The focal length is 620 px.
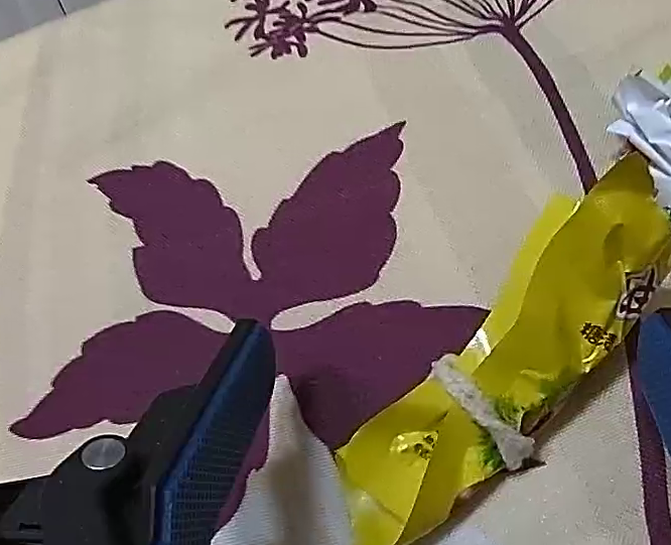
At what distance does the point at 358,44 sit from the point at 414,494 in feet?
0.470

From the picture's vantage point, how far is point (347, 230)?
15.6cm

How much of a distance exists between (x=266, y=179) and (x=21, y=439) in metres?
0.098

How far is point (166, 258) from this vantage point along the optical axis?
0.162 m

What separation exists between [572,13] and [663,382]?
139 millimetres

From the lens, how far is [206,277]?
0.157 meters

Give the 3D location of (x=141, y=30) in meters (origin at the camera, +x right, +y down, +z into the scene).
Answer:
(-0.080, -0.091, 0.224)

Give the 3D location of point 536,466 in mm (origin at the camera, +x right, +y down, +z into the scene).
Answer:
(38, 40, 116)

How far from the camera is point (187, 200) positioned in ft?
0.563

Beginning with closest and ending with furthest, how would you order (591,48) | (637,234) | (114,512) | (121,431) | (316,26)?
(114,512)
(637,234)
(121,431)
(591,48)
(316,26)

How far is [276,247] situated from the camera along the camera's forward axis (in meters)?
0.157

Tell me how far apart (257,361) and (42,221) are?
4.13 inches

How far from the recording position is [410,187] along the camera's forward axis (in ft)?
0.522

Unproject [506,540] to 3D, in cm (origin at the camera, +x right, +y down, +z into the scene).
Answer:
(3.1, 5.3, 11.0)

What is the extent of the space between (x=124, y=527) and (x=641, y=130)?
140 mm

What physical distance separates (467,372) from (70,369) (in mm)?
101

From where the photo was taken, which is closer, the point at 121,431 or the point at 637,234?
the point at 637,234

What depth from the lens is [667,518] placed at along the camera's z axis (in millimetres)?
103

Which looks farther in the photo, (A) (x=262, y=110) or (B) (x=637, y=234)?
(A) (x=262, y=110)

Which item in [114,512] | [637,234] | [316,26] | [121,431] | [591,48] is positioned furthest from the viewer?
[316,26]

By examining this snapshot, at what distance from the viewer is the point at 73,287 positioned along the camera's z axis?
16.3 cm

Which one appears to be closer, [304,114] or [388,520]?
[388,520]

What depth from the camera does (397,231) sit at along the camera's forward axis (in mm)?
153
